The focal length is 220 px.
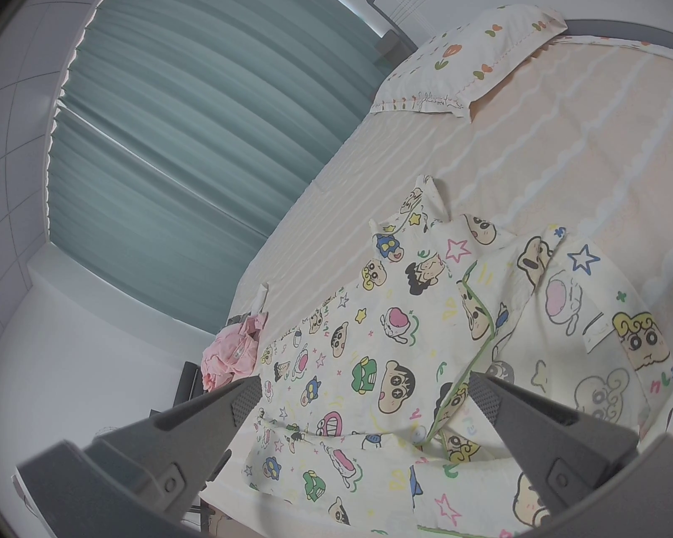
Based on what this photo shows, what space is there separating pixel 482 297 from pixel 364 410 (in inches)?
7.35

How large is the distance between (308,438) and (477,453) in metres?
0.21

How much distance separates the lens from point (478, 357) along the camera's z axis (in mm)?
125

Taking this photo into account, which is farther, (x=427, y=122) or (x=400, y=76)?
(x=400, y=76)

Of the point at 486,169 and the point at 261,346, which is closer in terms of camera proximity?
the point at 486,169

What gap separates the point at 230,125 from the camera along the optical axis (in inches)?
48.23

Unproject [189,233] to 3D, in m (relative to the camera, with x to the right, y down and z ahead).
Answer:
(-1.264, -0.305, 1.666)

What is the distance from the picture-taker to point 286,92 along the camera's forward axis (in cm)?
114.1

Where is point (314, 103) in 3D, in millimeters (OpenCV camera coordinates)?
(-166, -1071, 1205)

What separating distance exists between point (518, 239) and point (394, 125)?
619mm

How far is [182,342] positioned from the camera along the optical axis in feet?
7.23

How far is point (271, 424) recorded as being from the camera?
1.088 ft

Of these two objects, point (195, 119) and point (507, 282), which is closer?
point (507, 282)

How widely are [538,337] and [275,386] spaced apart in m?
0.46

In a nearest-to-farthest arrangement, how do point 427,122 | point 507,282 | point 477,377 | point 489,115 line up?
point 477,377
point 507,282
point 489,115
point 427,122

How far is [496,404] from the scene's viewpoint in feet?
0.20

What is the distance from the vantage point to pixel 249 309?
0.94 m

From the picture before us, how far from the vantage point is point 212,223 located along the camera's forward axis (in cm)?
164.2

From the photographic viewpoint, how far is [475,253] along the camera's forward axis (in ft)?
0.56

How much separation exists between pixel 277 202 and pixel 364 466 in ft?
5.43

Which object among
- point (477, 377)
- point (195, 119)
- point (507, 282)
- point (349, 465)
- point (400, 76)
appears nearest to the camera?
point (477, 377)

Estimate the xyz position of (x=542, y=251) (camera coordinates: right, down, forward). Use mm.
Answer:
(166, -15, 129)

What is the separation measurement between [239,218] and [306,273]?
1.34 metres
